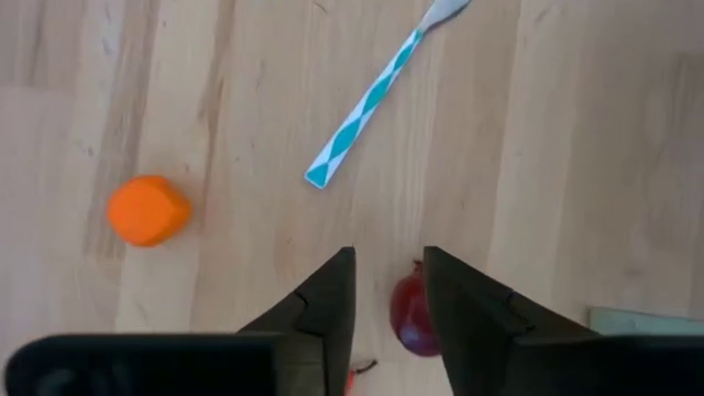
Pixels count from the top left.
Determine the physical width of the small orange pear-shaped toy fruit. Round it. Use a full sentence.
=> The real-world width of the small orange pear-shaped toy fruit is close to 4 centimeters.
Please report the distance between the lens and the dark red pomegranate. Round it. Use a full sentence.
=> Measured from the camera, the dark red pomegranate is 19 centimeters away.
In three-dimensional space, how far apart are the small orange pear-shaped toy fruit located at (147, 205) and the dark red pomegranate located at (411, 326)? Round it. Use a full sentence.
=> The distance of the small orange pear-shaped toy fruit located at (147, 205) from the dark red pomegranate located at (411, 326) is about 16 centimeters.
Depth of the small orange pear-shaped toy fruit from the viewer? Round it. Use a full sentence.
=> Looking through the camera, the small orange pear-shaped toy fruit is about 20 centimeters away.
